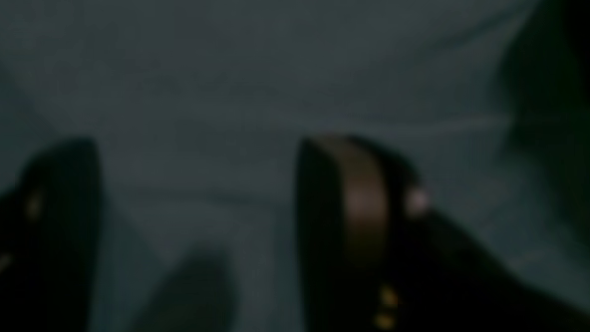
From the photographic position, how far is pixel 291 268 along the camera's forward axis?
0.479 ft

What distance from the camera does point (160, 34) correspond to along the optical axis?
0.13 m

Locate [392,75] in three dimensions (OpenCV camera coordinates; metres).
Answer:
(0.024, -0.022, 0.145)

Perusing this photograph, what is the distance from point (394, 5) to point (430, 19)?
0.01 m

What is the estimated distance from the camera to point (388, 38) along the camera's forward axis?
0.470ft

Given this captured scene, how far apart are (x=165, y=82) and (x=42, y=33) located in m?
0.03

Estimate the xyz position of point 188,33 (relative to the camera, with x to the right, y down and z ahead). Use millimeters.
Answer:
(-26, -31, 130)

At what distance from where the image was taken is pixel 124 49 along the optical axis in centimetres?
12.6

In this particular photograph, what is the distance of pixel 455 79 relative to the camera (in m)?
0.15

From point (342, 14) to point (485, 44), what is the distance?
39mm

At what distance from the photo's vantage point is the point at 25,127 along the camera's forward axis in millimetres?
122

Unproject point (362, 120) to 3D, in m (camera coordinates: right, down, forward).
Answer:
(0.016, -0.011, 0.145)

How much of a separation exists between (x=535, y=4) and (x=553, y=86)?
22mm

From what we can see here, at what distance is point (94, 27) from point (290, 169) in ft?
0.19

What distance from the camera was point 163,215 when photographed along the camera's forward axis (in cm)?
13.5

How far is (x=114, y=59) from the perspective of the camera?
126 millimetres

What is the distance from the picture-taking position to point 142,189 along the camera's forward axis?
0.13 metres

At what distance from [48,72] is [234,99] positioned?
1.75 inches
